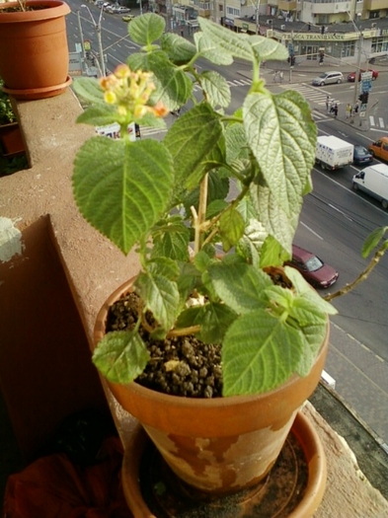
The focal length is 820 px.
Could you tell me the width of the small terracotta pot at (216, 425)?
14.1 centimetres.
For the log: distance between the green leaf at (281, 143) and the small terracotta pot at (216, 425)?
19.2 centimetres.
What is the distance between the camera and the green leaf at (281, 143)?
48.4 centimetres.
